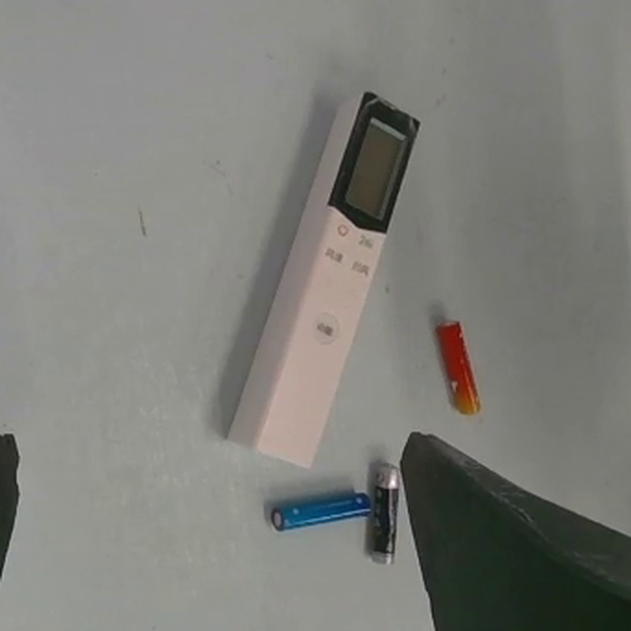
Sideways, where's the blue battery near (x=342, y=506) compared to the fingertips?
Roughly 5.5 centimetres right.
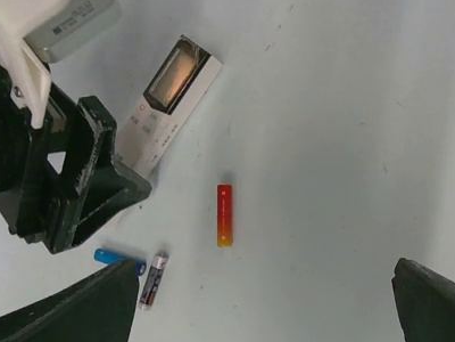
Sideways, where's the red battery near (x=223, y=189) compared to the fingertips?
Roughly 3.0 centimetres left.
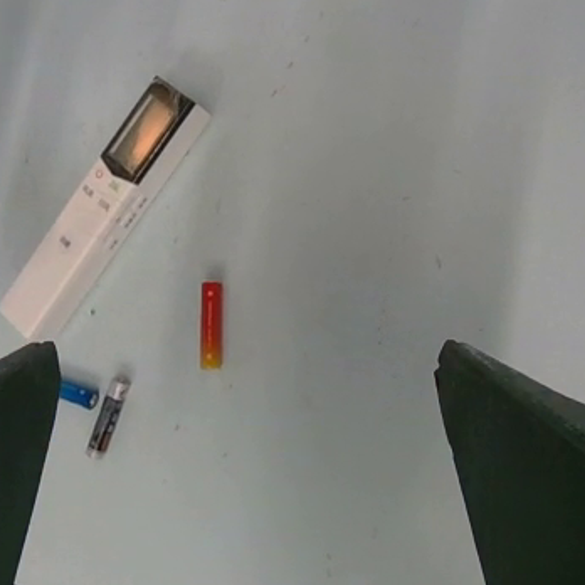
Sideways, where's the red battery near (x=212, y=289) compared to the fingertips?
Roughly 1.8 centimetres left.
